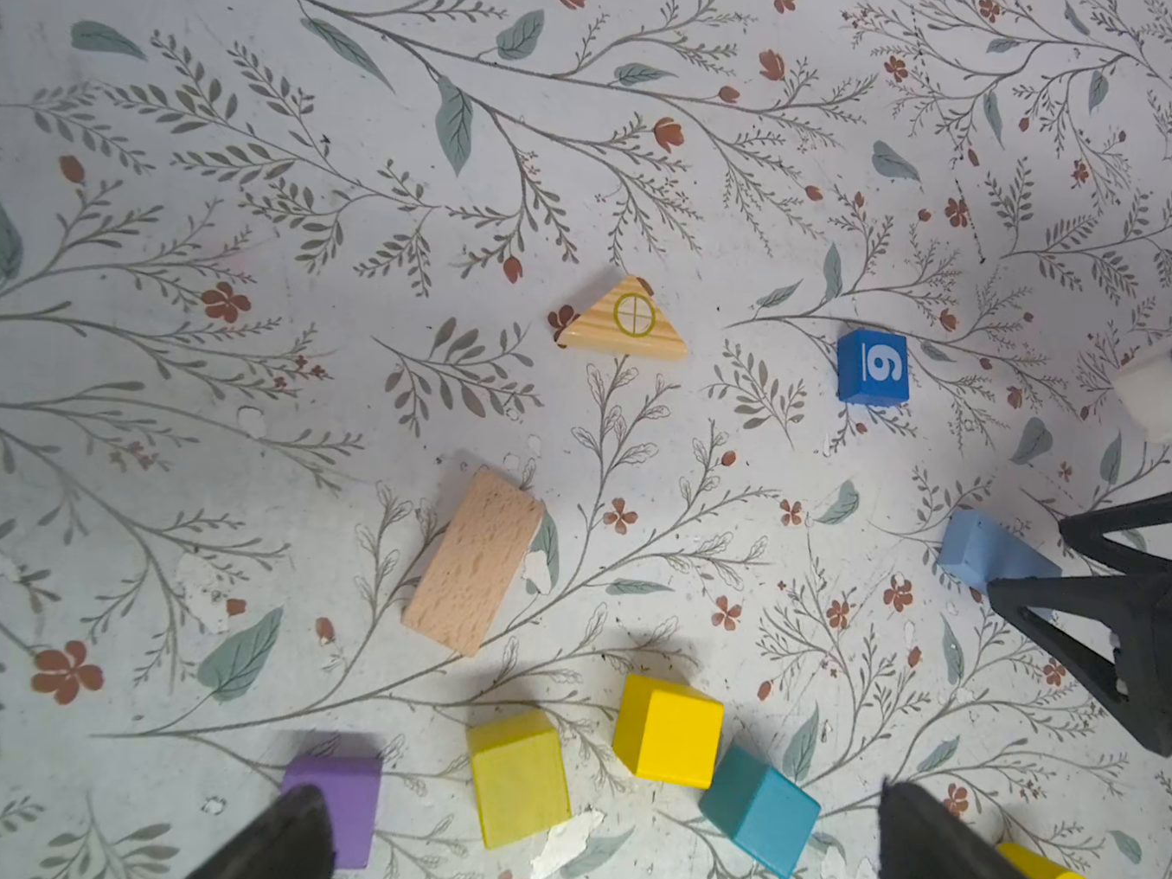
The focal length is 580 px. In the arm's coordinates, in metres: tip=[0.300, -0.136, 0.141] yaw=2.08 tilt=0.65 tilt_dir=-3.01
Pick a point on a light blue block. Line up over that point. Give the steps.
Light blue block: at (755, 805)
Where the gripper would land: (508, 675)
Offset right in the image ≈ 0.090 m
Offset up in the image ≈ -0.046 m
Image right, in the arm's axes = (cos(yaw), sin(yaw)) = (cos(2.08), sin(2.08)) = (-0.487, 0.873)
Image up, in the arm's axes = (-sin(yaw), cos(yaw)) = (-0.873, -0.487)
Move = offset right × image right + offset up × image up = 0.090 × (-0.487, 0.873) + (-0.046) × (-0.873, -0.487) = (-0.004, 0.101) m
New position = tip + move = (0.300, -0.136) + (-0.004, 0.101) = (0.296, -0.035) m
Distance to move = √((-0.004)² + 0.101²) = 0.101 m
Lined up before the move (within 0.02 m)? 0.101 ≥ 0.02, so no
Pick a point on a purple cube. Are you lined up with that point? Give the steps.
Purple cube: at (345, 777)
Where the gripper would land: (508, 675)
Offset right in the image ≈ -0.055 m
Offset up in the image ≈ -0.025 m
Image right, in the arm's axes = (cos(yaw), sin(yaw)) = (cos(2.08), sin(2.08)) = (-0.487, 0.873)
Image up, in the arm's axes = (-sin(yaw), cos(yaw)) = (-0.873, -0.487)
Move = offset right × image right + offset up × image up = -0.055 × (-0.487, 0.873) + (-0.025) × (-0.873, -0.487) = (0.049, -0.036) m
New position = tip + move = (0.300, -0.136) + (0.049, -0.036) = (0.349, -0.172) m
Distance to move = √(0.049² + (-0.036)²) = 0.061 m
Lined up (within 0.02 m)? 0.061 ≥ 0.02, so no
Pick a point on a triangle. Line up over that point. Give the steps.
Triangle: at (622, 326)
Where the gripper would land: (508, 675)
Offset right in the image ≈ 0.043 m
Offset up in the image ≈ 0.133 m
Image right, in the arm's axes = (cos(yaw), sin(yaw)) = (cos(2.08), sin(2.08)) = (-0.487, 0.873)
Image up, in the arm's axes = (-sin(yaw), cos(yaw)) = (-0.873, -0.487)
Move = offset right × image right + offset up × image up = 0.043 × (-0.487, 0.873) + 0.133 × (-0.873, -0.487) = (-0.137, -0.027) m
New position = tip + move = (0.300, -0.136) + (-0.137, -0.027) = (0.163, -0.163) m
Distance to move = √((-0.137)² + (-0.027)²) = 0.140 m
Lined up before the move (within 0.02 m)? 0.140 ≥ 0.02, so no
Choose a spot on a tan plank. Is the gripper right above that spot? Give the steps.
Tan plank: at (483, 542)
Where the gripper would land: (508, 675)
Offset right in the image ≈ -0.012 m
Offset up in the image ≈ 0.048 m
Image right, in the arm's axes = (cos(yaw), sin(yaw)) = (cos(2.08), sin(2.08)) = (-0.487, 0.873)
Image up, in the arm's axes = (-sin(yaw), cos(yaw)) = (-0.873, -0.487)
Move = offset right × image right + offset up × image up = -0.012 × (-0.487, 0.873) + 0.048 × (-0.873, -0.487) = (-0.036, -0.034) m
New position = tip + move = (0.300, -0.136) + (-0.036, -0.034) = (0.264, -0.170) m
Distance to move = √((-0.036)² + (-0.034)²) = 0.050 m
Lined up (within 0.02 m)? 0.050 ≥ 0.02, so no
